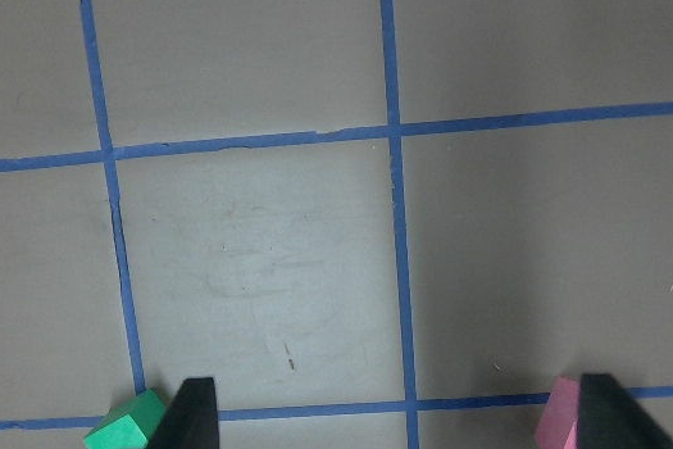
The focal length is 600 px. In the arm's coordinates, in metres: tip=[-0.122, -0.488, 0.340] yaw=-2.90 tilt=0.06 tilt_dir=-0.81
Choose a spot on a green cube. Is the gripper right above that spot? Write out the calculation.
Green cube: pixel (127, 425)
Where the gripper would land: (389, 222)
Offset right in the image ≈ -0.221 m
Offset up in the image ≈ -0.164 m
Image right, in the arm's axes = (cos(yaw), sin(yaw)) = (cos(-2.90), sin(-2.90)) = (-0.971, -0.239)
Image up, in the arm's axes = (-sin(yaw), cos(yaw)) = (0.239, -0.971)
Move = offset right × image right + offset up × image up = -0.221 × (-0.971, -0.239) + (-0.164) × (0.239, -0.971) = (0.175, 0.212) m
New position = tip + move = (-0.122, -0.488) + (0.175, 0.212) = (0.053, -0.276) m
Distance to move = √(0.175² + 0.212²) = 0.275 m
Lined up (within 0.02 m)? 0.275 ≥ 0.02, so no
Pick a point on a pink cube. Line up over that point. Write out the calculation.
Pink cube: pixel (560, 430)
Where the gripper would land: (389, 222)
Offset right in the image ≈ 0.136 m
Offset up in the image ≈ -0.166 m
Image right, in the arm's axes = (cos(yaw), sin(yaw)) = (cos(-2.90), sin(-2.90)) = (-0.971, -0.239)
Image up, in the arm's axes = (-sin(yaw), cos(yaw)) = (0.239, -0.971)
Move = offset right × image right + offset up × image up = 0.136 × (-0.971, -0.239) + (-0.166) × (0.239, -0.971) = (-0.172, 0.129) m
New position = tip + move = (-0.122, -0.488) + (-0.172, 0.129) = (-0.294, -0.359) m
Distance to move = √((-0.172)² + 0.129²) = 0.215 m
Lined up before moving (within 0.02 m)? 0.215 ≥ 0.02, so no
